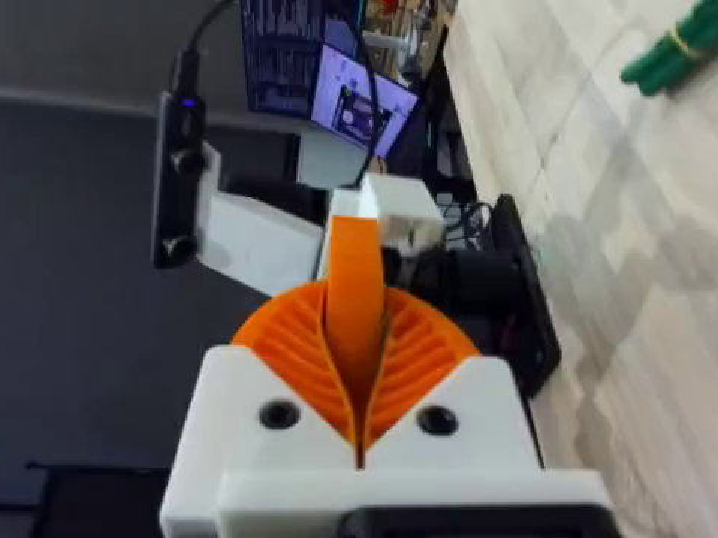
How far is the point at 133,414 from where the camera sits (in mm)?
2183

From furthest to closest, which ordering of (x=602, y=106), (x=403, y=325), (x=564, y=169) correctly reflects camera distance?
(x=564, y=169) → (x=602, y=106) → (x=403, y=325)

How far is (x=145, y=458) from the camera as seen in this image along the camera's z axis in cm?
209.8

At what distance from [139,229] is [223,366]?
9.157ft

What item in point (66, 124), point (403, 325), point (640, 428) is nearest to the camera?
point (403, 325)

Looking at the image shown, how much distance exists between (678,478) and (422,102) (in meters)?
0.777

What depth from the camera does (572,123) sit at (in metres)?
0.442

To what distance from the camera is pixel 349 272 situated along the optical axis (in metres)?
0.150

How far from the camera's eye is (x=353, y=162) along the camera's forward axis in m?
3.301

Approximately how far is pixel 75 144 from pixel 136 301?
1084mm

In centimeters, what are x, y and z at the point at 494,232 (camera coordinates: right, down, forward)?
(13.7, -3.7, 55.8)

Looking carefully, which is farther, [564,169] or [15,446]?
[15,446]

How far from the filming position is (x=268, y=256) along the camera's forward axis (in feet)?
1.179

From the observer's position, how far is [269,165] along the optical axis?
3.097 meters

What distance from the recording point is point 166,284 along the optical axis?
100.18 inches

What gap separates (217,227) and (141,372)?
2.138 m

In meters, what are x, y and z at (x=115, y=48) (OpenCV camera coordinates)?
(-1.287, -1.170, 2.846)

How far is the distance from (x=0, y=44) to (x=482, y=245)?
10.579 feet

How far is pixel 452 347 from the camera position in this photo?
0.138 m

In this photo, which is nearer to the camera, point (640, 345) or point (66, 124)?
point (640, 345)

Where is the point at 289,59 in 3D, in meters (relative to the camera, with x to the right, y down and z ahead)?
(-0.210, -0.636, 1.637)

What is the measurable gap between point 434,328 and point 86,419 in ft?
7.728

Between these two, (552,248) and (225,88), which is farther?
(225,88)
